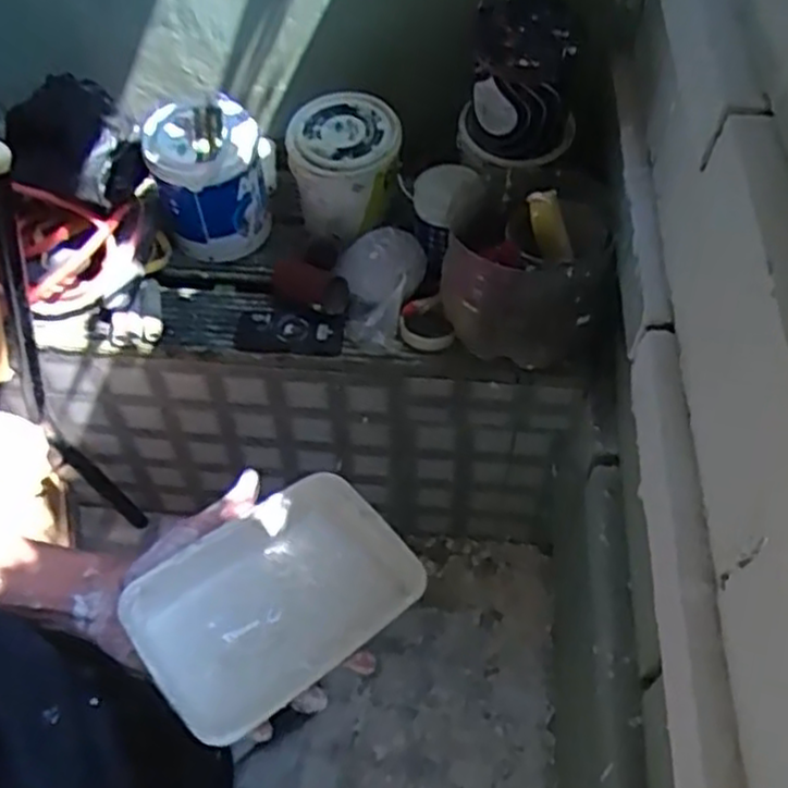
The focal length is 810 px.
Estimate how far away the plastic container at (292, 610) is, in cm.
50.4
